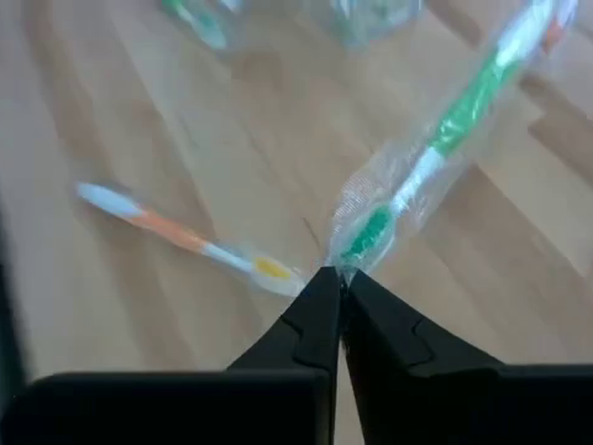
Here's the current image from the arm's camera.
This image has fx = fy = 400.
In three-dimensional space, how far apart are the spot at x=282, y=202 and the spot at x=420, y=80? Roughly is fine. Answer in a sentence.
=> distance from the spot at x=282, y=202 to the spot at x=420, y=80 is roughly 10 centimetres
Which object, the spot at x=239, y=186 or the spot at x=493, y=233, has more distance to the camera? Answer in a sentence.
=> Comparing how far the spot at x=239, y=186 and the spot at x=493, y=233 are from the camera, the farther is the spot at x=239, y=186.
Estimate depth: the spot at x=489, y=325. Roughly is fine. Answer in a sentence.
=> From where the picture was taken, the spot at x=489, y=325 is about 17 centimetres away.
am i right that the spot at x=255, y=40 is further from camera than the spot at x=146, y=315
=> Yes
Give me the range from the camera to the spot at x=420, y=80. Roughly is fine. Answer in a sentence.
=> The spot at x=420, y=80 has a depth from the camera of 22 centimetres.
The spot at x=282, y=202 is less than 10 centimetres from camera, true?
=> No
Between the spot at x=493, y=233 and the spot at x=255, y=40, what's the distance? Roughly is fine. Answer in a sentence.
=> The estimated distance from the spot at x=255, y=40 to the spot at x=493, y=233 is 19 centimetres.
Tell me the distance between the spot at x=146, y=315 and the spot at x=239, y=186. Roughly is fine. Answer in a sentence.
=> Going straight from the spot at x=146, y=315 to the spot at x=239, y=186 covers 9 centimetres.
